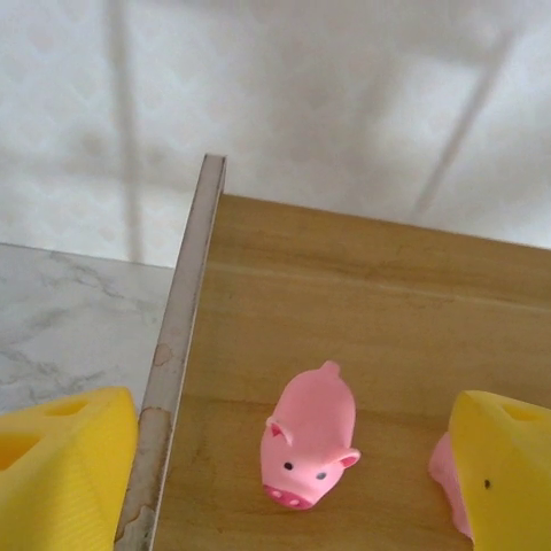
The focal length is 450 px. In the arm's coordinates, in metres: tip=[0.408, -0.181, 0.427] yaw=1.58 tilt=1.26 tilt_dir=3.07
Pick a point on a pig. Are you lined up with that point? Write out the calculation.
Pig: pixel (309, 436)
Where the gripper would land if it went straight down: (241, 512)
Gap right in the image ≈ 0.017 m
Gap up in the image ≈ 0.018 m
Image right, in the arm's axes = (cos(yaw), sin(yaw)) = (cos(1.58), sin(1.58)) = (-0.009, 1.000)
Image up, in the arm's axes = (-sin(yaw), cos(yaw)) = (-1.000, -0.009)
Move = gap right · image right + gap up · image up = 0.017 · (-0.009, 1.000) + 0.018 · (-1.000, -0.009) = (-0.018, 0.017) m
Goal = tip + move = (0.408, -0.181) + (-0.018, 0.017) = (0.390, -0.164) m
Distance to move = √((-0.018)² + 0.017²) = 0.025 m
Lined up (within 0.02 m)? 0.025 ≥ 0.02, so no
